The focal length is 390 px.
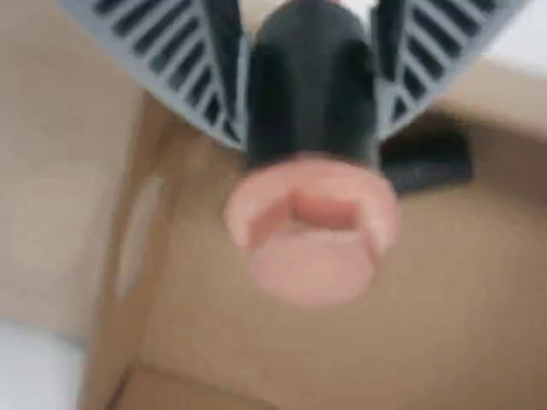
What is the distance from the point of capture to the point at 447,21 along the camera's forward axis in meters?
0.09

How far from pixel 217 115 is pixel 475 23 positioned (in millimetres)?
73

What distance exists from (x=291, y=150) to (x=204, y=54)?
1.32 inches

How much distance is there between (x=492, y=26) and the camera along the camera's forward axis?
0.09 m

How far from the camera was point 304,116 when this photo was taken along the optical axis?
101 mm

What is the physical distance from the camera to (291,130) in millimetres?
100

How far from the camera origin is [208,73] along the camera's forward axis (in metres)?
0.11

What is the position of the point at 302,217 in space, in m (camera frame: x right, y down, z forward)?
(0.007, 0.004, 0.086)

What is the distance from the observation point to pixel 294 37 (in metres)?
0.12

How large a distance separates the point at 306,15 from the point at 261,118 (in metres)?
0.04

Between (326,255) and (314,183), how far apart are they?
17mm

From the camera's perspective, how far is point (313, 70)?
0.359 ft

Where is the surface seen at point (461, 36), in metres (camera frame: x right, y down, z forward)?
(0.045, -0.038, 0.090)

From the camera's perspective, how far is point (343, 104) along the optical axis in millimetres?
104
